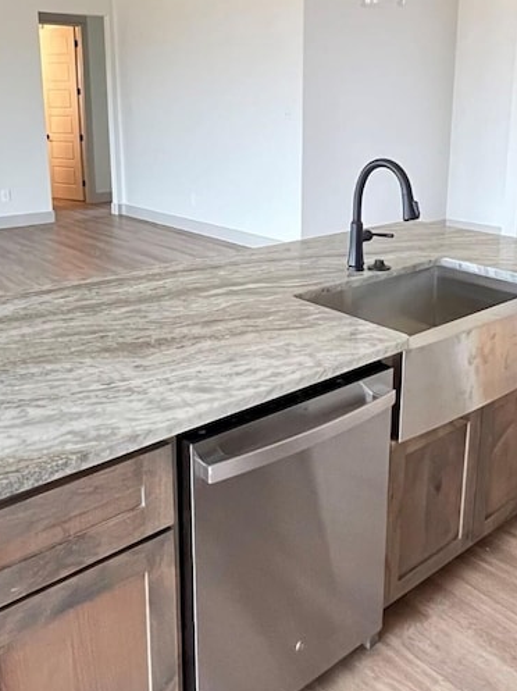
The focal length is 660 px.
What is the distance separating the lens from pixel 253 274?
2082mm

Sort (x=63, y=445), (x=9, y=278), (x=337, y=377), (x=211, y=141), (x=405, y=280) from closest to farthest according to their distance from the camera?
(x=63, y=445)
(x=337, y=377)
(x=405, y=280)
(x=9, y=278)
(x=211, y=141)

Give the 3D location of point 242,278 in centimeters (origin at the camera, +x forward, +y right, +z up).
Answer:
(204, -5, 21)

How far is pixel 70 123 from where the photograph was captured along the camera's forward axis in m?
8.64

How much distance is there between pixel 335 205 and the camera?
5.82 metres

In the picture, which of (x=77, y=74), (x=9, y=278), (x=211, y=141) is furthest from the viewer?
(x=77, y=74)

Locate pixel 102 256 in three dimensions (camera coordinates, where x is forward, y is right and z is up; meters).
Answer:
(5.91, -1.41, 0.82)

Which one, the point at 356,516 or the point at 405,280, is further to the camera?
the point at 405,280

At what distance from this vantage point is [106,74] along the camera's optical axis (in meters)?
7.87

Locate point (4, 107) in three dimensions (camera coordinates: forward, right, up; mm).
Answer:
(6821, -2729, 2556)

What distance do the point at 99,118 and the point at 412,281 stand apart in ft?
24.0

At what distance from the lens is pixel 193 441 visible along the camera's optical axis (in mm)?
1267

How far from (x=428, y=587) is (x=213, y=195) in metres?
5.06

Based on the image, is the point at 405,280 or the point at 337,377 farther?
the point at 405,280

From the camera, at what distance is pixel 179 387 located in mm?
1310

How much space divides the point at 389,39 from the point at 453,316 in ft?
14.0

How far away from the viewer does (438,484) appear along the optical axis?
190 cm

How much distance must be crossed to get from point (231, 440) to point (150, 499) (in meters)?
0.18

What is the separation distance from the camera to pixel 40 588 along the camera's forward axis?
1.15 metres

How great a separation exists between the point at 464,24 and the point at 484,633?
19.6 feet

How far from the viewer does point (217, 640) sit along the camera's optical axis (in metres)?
1.45

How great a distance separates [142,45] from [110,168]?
2.04 metres

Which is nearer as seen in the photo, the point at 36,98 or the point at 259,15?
the point at 259,15
